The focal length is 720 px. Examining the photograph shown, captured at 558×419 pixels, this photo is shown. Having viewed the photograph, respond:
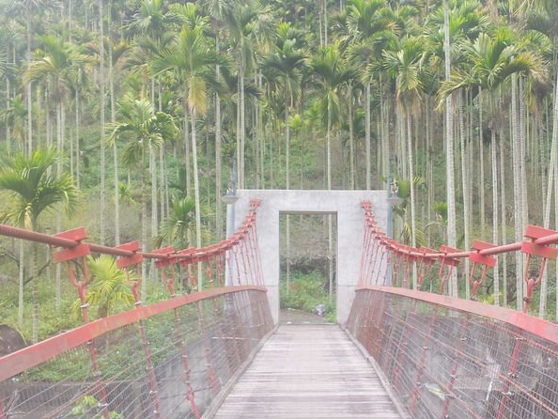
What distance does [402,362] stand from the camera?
6.18 m

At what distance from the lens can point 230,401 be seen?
5792 mm

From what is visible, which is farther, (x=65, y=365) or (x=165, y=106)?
(x=165, y=106)

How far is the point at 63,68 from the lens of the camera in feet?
57.3

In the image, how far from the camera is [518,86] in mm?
15670

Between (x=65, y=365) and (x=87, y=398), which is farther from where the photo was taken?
(x=65, y=365)

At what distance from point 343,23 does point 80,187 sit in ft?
37.6

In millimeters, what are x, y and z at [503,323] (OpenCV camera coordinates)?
(1101, 561, 3476)

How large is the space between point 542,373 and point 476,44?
495 inches

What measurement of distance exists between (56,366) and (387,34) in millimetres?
17062

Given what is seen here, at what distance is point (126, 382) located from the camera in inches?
150

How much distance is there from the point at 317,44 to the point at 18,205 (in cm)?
2310

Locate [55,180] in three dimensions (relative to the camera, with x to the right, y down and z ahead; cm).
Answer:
(-334, -43, 1103)

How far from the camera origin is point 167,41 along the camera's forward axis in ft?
62.5

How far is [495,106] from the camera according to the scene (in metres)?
17.7

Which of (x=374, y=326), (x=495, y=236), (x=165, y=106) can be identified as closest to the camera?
(x=374, y=326)

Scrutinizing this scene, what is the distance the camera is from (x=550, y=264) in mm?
19439

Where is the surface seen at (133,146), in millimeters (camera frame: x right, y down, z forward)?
(-3292, -1449, 16635)

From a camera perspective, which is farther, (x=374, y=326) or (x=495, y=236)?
(x=495, y=236)

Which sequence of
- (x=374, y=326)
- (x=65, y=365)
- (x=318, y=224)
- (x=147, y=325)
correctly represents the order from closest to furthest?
(x=65, y=365) < (x=147, y=325) < (x=374, y=326) < (x=318, y=224)

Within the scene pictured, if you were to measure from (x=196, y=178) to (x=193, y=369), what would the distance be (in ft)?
42.9

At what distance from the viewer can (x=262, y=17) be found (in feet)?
69.6

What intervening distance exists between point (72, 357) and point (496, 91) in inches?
570
